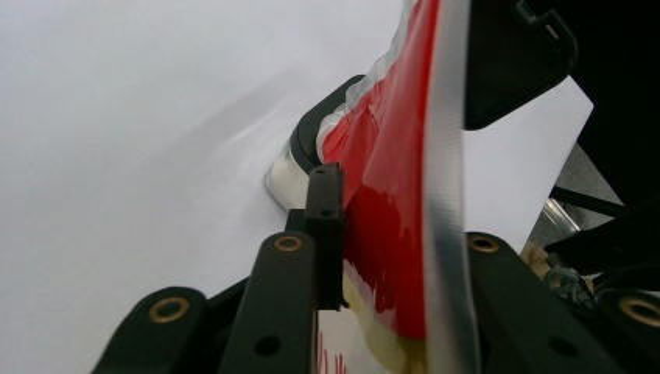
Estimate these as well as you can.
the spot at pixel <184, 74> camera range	9.6 in.
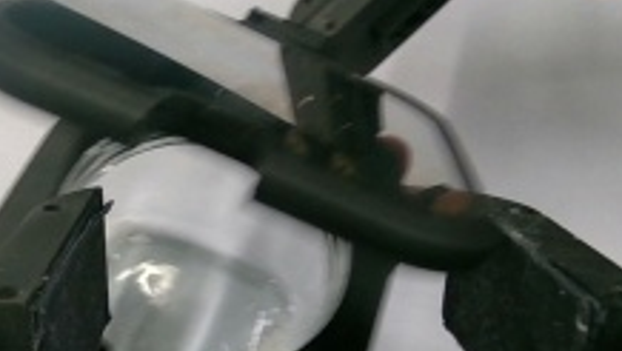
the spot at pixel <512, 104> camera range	10.8 in.
